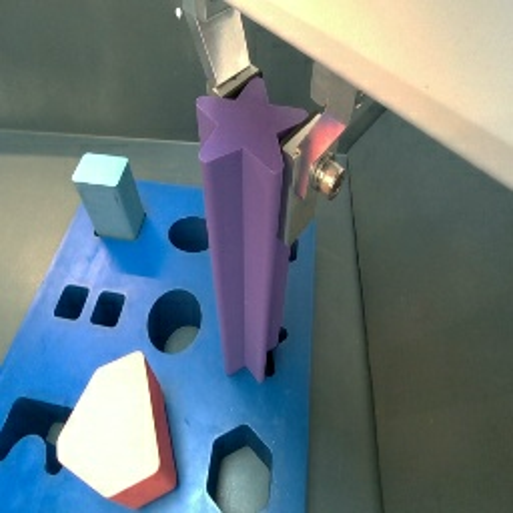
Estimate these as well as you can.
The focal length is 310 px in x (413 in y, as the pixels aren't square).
### I need the width of the light-blue cube near x=105, y=195.
4.1 centimetres

### Who is nearer to the camera, the light-blue cube near x=105, y=195 or the red-orange block near x=121, y=425?
the red-orange block

